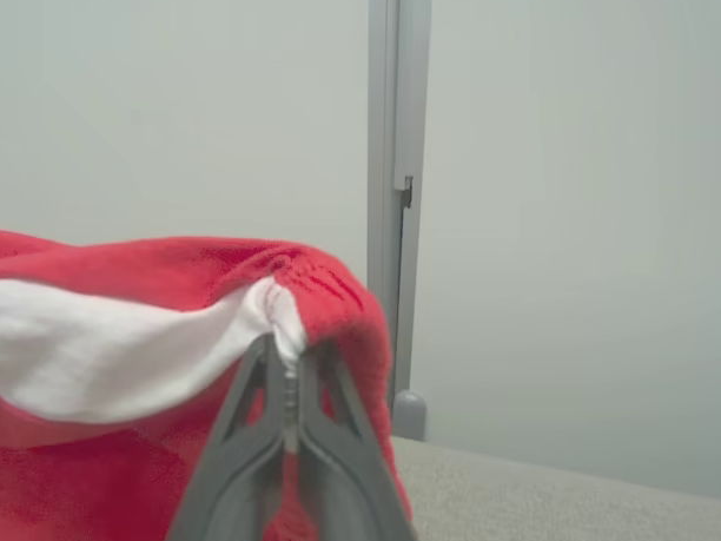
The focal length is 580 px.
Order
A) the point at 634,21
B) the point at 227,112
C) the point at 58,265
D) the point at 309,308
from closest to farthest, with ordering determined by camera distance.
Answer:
the point at 309,308
the point at 58,265
the point at 634,21
the point at 227,112

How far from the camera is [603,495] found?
393 millimetres

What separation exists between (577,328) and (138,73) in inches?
23.11

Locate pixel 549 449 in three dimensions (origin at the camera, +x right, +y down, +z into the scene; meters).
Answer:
(0.214, 0.207, 0.693)

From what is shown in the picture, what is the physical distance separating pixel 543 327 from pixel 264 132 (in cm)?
38.0

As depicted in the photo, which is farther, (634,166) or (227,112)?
(227,112)

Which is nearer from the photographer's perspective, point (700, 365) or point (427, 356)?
point (700, 365)

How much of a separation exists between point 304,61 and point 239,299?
1.918 feet

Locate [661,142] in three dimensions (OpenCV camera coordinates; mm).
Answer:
(266, -114, 561)

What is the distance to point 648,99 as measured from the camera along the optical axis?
21.77 inches

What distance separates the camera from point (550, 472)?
0.417 metres

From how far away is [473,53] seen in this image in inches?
22.85

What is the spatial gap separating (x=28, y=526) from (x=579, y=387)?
601 mm

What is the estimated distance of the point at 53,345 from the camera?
0.113 metres

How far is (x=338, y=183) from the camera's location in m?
0.675

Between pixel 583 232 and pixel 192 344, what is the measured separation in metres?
0.557

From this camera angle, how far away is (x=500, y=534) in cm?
34.0

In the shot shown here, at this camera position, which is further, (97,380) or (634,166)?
(634,166)

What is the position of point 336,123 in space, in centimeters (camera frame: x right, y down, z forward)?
(-2.9, -16.3, 65.4)

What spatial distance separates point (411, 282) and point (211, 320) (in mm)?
579

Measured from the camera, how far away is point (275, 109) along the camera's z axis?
667 mm

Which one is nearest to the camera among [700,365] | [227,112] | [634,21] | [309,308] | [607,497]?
[309,308]

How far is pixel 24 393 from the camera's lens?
11.9cm
